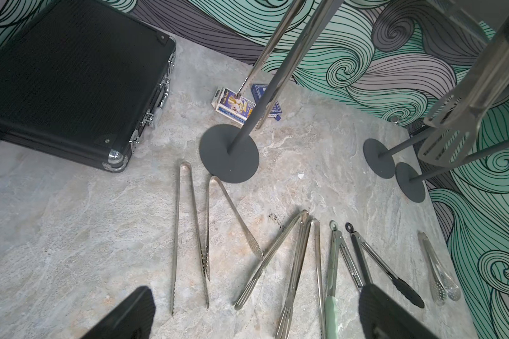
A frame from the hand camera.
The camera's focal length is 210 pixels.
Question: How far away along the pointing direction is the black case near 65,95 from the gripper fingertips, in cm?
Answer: Roughly 28.6 centimetres.

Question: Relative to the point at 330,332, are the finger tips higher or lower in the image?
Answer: The finger tips are higher in the image.

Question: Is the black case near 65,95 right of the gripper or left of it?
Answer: Hmm, left.

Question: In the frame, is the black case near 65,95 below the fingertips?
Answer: No.

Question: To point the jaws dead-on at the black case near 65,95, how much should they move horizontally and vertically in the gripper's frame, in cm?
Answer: Move 30.2 centimetres left and 4.3 centimetres up.

